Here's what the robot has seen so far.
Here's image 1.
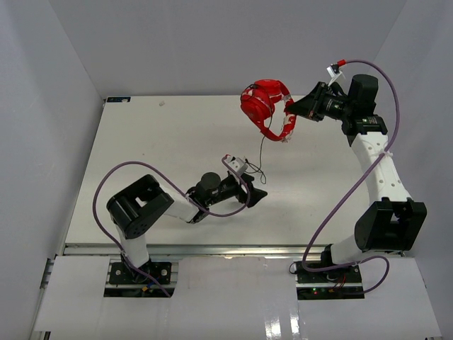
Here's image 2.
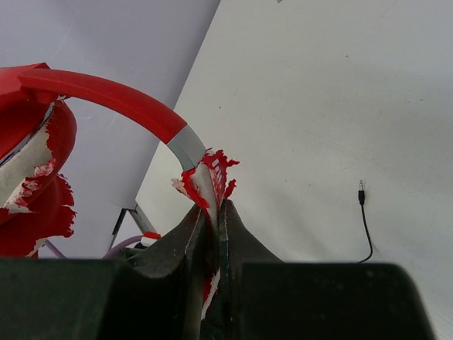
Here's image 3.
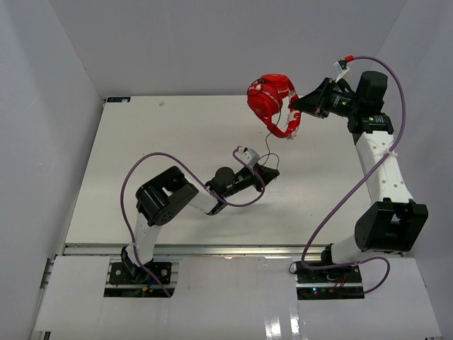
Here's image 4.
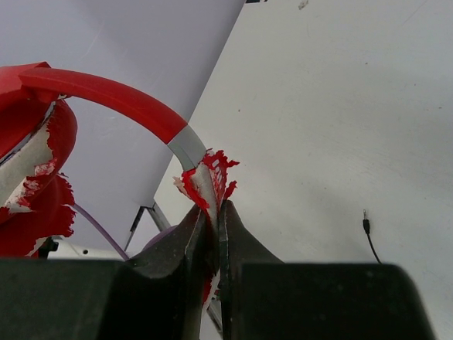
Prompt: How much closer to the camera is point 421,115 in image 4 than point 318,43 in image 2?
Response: 0.137 m

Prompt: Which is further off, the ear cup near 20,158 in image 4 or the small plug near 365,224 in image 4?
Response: the small plug

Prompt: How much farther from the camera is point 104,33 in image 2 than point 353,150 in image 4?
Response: 0.283 m

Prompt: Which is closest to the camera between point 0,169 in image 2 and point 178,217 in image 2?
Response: point 0,169 in image 2

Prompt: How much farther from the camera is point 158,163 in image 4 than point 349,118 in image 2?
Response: 0.516 m

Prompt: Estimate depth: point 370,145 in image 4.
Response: ~0.465 m

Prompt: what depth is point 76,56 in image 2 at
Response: ~0.757 m

